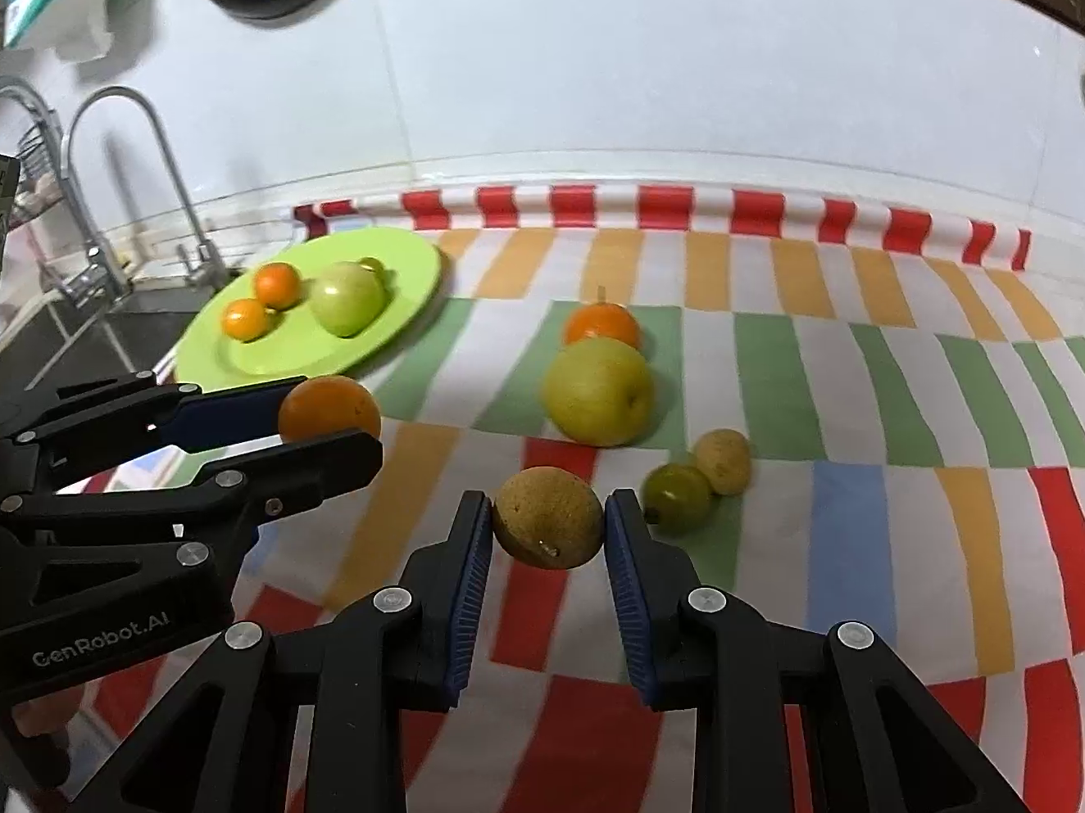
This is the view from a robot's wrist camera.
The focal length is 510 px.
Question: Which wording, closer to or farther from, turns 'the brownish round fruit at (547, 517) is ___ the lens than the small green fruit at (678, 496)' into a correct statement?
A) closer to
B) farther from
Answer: A)

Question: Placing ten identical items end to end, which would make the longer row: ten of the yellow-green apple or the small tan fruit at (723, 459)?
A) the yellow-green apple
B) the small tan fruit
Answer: A)

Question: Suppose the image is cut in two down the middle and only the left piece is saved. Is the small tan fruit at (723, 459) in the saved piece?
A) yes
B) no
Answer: B)

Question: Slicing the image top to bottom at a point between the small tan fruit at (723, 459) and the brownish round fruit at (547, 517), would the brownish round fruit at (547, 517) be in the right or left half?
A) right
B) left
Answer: B)

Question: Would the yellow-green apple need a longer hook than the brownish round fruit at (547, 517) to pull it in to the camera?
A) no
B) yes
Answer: B)

